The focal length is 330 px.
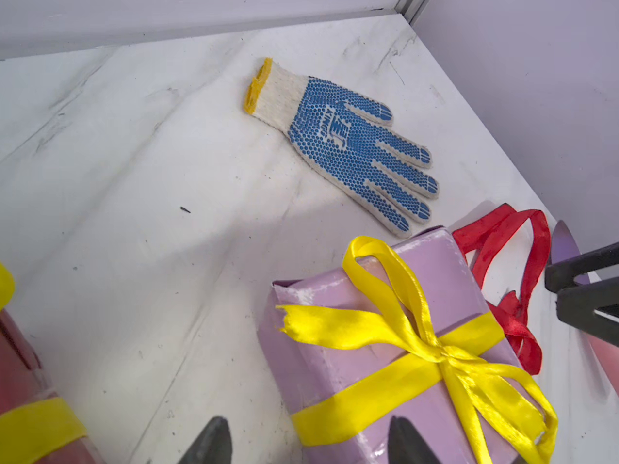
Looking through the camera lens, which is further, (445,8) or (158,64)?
(445,8)

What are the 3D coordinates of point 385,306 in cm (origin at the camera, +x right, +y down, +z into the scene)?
(4.1, 3.7, 17.1)

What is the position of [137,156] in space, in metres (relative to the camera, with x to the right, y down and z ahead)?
(-0.127, -0.051, 0.248)

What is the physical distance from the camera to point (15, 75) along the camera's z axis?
0.237m

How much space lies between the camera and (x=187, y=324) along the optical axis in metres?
0.213

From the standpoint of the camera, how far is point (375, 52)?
0.441 meters

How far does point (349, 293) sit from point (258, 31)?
304 millimetres

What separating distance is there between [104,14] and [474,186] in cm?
41.9

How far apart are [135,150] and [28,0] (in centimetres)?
13.1

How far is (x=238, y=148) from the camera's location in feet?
0.945

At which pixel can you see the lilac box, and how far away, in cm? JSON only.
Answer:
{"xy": [325, 365], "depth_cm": 15.7}

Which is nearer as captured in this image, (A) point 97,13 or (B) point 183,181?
(B) point 183,181

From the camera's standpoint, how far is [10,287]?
0.124 meters

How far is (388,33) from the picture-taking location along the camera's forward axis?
1.564 feet

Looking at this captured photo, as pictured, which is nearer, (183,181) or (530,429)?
(530,429)

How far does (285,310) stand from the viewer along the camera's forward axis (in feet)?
0.522

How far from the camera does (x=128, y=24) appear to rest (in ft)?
1.021

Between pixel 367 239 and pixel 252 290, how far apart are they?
0.098 meters
